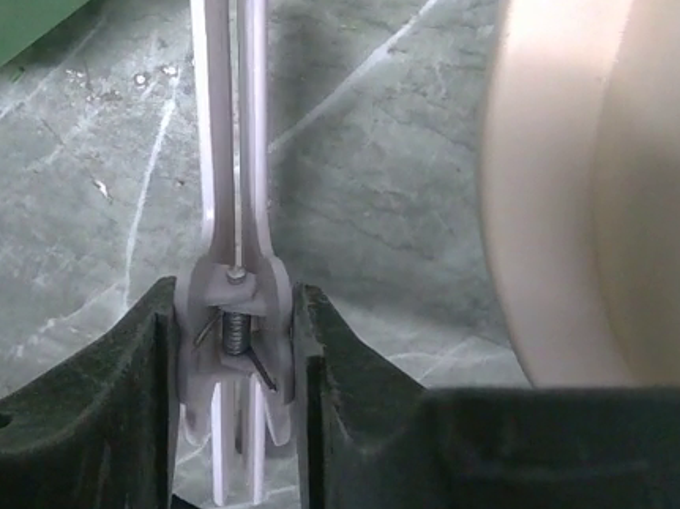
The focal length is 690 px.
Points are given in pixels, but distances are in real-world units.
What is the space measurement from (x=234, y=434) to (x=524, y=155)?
4.50 inches

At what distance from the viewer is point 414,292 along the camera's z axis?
18.1 centimetres

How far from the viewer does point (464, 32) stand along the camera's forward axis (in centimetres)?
15.3

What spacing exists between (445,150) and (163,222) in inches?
3.01

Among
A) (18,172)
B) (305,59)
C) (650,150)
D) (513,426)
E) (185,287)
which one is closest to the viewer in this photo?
(513,426)

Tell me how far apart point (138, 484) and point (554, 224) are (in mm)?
72

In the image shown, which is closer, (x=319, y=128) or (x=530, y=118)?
(x=530, y=118)

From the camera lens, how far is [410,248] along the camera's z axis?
17.6cm

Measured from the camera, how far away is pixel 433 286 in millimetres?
180

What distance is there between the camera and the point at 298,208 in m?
0.17

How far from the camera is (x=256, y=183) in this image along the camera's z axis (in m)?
0.14

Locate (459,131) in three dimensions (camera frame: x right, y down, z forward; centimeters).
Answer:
(2.8, -2.9, 16.2)

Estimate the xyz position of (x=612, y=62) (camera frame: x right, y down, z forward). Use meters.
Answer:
(0.029, -0.020, 0.074)

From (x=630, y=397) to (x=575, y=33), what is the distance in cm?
4.9

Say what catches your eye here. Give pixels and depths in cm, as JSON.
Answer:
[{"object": "white clip", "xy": [229, 126], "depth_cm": 13.3}]

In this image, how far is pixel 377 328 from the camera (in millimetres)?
187

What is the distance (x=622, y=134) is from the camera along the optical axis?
0.07 m

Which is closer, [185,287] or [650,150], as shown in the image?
[650,150]
